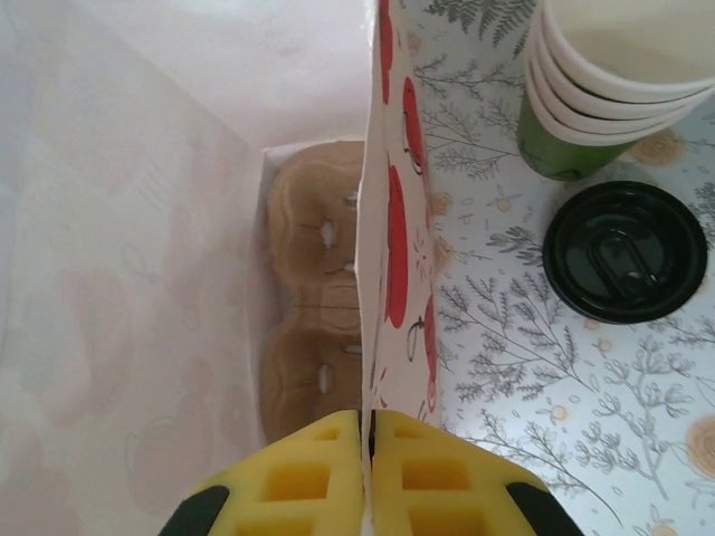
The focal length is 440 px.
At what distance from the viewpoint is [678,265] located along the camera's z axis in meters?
0.264

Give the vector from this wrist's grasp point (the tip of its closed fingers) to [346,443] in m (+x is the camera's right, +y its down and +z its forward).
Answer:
(-0.004, -0.005, -0.018)

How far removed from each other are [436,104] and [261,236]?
0.167m

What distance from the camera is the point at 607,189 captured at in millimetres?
276

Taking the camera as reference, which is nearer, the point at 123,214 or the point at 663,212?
the point at 123,214

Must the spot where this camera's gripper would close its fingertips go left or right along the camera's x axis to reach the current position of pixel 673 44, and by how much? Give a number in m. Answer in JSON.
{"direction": "right", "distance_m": 0.116}

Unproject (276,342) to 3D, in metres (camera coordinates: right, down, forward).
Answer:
(-0.056, 0.050, 0.291)

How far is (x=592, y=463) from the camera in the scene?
286 mm

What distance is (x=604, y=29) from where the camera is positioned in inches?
6.51

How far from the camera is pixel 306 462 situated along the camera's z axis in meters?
0.070

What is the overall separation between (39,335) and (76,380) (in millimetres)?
23

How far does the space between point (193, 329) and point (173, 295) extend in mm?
25

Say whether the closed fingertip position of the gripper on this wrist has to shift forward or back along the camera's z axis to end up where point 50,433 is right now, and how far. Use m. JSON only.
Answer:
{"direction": "forward", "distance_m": 0.061}

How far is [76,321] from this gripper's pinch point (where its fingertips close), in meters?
0.135

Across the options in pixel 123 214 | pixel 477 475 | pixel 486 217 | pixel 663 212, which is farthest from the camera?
pixel 486 217

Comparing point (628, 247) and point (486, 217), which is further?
point (486, 217)

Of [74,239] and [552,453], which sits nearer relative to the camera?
[74,239]

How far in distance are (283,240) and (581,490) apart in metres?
0.260

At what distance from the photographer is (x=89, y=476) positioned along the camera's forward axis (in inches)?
6.49

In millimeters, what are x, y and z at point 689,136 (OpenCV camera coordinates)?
(228, -91, 299)

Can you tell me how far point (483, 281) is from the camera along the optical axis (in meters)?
0.314

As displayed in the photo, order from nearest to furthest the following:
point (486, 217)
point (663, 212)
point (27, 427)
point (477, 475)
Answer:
point (477, 475) < point (27, 427) < point (663, 212) < point (486, 217)

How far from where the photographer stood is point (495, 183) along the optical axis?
0.320m

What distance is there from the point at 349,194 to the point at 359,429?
0.778 feet

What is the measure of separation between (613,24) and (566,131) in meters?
0.051

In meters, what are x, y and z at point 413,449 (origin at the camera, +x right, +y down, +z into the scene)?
(0.009, 0.030, 0.073)

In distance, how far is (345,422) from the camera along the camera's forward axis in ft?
0.275
